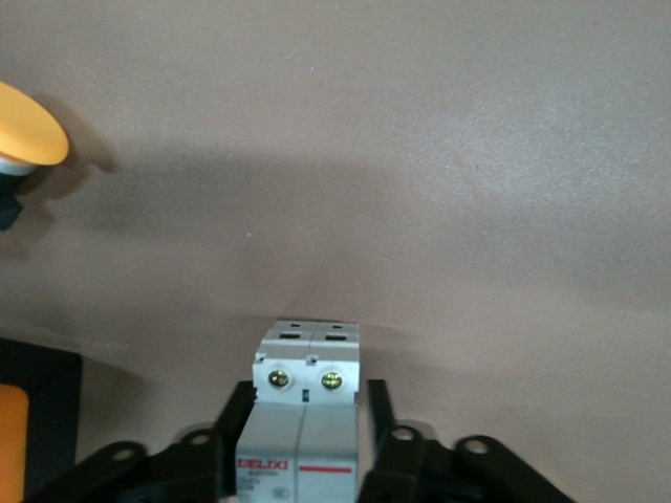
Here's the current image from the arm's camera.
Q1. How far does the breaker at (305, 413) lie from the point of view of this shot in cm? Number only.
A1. 13.1

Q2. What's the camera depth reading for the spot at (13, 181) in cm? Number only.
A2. 15.6

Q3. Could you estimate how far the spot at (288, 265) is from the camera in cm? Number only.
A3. 17.0

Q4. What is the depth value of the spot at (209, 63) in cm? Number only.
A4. 15.7

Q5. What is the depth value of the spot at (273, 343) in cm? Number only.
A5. 14.8

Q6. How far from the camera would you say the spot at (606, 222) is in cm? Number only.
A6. 16.0

